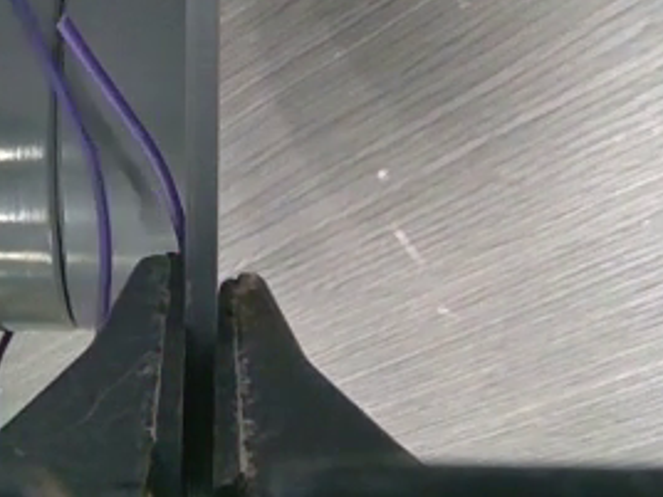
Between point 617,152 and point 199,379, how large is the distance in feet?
0.755

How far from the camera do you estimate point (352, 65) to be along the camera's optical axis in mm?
337

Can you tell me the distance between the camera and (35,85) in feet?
0.529

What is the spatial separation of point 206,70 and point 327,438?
0.043 m

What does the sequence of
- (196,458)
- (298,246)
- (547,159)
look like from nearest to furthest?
(196,458)
(547,159)
(298,246)

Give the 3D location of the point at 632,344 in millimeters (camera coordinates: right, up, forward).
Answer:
(90, -29, 338)

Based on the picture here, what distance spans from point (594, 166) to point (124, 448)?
25.6cm

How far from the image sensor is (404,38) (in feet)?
1.070

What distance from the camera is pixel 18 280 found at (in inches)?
6.60

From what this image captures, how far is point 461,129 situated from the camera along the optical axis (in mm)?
331

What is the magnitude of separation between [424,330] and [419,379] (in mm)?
19

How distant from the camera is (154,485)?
0.261ft

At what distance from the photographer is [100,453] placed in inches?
3.31

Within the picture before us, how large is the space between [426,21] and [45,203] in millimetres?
185

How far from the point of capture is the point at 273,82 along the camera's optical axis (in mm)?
350

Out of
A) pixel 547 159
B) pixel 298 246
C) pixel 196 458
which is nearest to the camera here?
pixel 196 458

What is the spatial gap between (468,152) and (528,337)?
2.52 inches

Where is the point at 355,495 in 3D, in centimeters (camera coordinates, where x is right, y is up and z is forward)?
(0.1, -0.8, 3.6)

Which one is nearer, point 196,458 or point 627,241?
point 196,458

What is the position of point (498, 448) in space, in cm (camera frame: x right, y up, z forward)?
(5.5, -6.6, 37.2)

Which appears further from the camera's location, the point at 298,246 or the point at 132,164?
the point at 298,246

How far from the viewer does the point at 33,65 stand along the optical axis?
0.531ft
